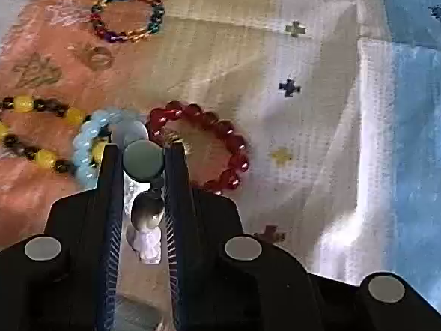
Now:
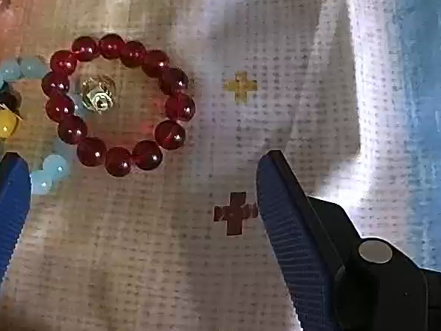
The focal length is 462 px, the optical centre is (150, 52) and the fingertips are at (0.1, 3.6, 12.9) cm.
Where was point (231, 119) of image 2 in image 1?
[271, 176]
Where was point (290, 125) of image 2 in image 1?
[311, 186]
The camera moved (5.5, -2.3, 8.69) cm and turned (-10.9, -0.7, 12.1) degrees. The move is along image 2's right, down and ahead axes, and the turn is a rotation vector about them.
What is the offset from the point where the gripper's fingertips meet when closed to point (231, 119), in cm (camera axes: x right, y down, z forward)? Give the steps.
Same point in image 1: (271, 176)
Lens distortion: too large to triangulate
Depth by eye ~ 20.4 cm
Right of the camera = (x - centre x) * depth / focal length = (231 - 150) * 20.4 / 462 = 3.6 cm
Down from the camera = (y - centre y) * depth / focal length = (119 - 52) * 20.4 / 462 = 3.0 cm
From the fingertips = (right, down, depth) - fingertips = (3.6, 3.0, 20.4) - (0.1, 3.6, 12.9) = (3.5, -0.6, 7.5) cm
If I closed now, would that point be between the fingertips? no
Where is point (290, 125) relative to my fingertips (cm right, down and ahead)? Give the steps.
Same point in image 1: (311, 186)
Lens distortion: too large to triangulate
Depth by eye ~ 19.6 cm
Right of the camera ~ 6.2 cm
Down from the camera ~ 3.2 cm
From the fingertips = (right, down, depth) - fingertips = (6.2, 3.2, 19.6) - (0.1, 3.6, 12.9) = (6.1, -0.4, 6.7) cm
If I closed now, would that point be between the fingertips? no
